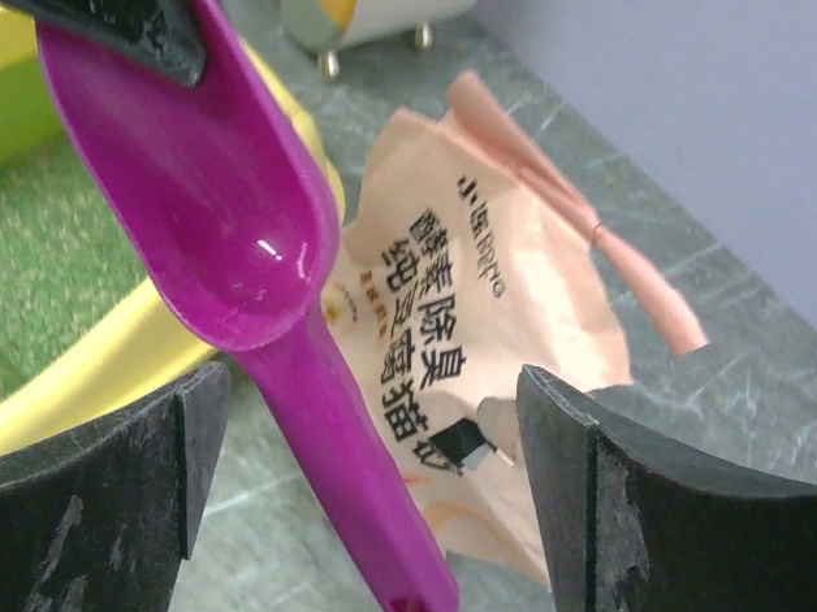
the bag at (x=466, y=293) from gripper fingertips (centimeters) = 13.6
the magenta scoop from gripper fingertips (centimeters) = 8.8
